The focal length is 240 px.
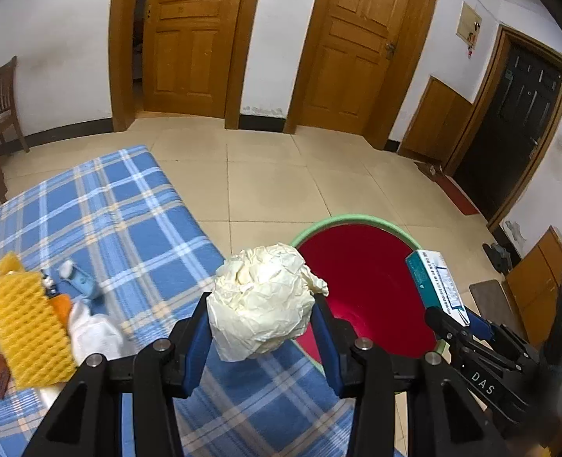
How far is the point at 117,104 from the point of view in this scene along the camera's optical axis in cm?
127.9

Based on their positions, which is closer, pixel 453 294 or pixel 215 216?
pixel 453 294

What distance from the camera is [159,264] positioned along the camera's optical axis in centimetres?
20.1

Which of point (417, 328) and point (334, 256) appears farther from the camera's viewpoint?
point (334, 256)

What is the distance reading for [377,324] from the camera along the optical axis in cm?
42.3

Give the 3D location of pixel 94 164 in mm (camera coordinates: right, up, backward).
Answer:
(-289, 104, -283)

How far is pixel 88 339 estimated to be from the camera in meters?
0.099

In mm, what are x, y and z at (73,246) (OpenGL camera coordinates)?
(-221, -17, -186)

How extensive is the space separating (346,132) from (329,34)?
38.16 inches

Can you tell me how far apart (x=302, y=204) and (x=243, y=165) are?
42.4 cm

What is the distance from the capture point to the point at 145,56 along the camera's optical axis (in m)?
1.350

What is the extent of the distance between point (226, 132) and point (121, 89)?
34.89 inches

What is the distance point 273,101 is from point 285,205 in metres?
0.905

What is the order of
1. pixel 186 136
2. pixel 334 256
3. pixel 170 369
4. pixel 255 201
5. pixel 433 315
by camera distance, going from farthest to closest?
pixel 186 136 > pixel 255 201 > pixel 334 256 > pixel 433 315 > pixel 170 369

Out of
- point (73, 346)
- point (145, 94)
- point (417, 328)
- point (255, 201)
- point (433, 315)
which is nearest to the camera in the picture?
point (73, 346)

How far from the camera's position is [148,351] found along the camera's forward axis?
63 millimetres

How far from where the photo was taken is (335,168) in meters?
1.561

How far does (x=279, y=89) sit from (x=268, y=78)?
0.387 ft

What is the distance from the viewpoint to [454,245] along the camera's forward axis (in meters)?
1.292

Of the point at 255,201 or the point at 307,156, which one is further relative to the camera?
the point at 307,156

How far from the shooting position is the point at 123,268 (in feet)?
0.618

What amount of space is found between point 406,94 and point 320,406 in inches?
88.22

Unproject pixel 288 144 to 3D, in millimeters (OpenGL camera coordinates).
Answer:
(58, 600, -1652)
